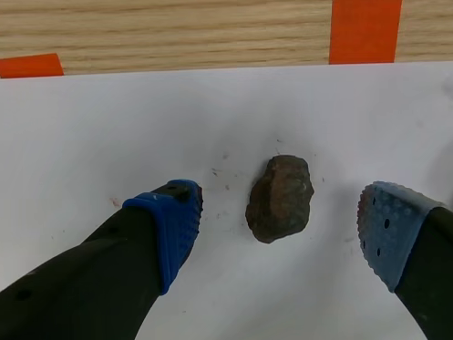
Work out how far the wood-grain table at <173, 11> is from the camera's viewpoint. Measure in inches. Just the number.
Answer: 4.2
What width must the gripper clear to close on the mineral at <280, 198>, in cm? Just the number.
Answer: 2.1
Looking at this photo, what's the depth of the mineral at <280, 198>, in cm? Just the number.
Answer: 11.2
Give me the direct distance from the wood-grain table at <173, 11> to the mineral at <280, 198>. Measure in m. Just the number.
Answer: 0.065
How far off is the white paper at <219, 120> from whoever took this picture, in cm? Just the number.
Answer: 12.0
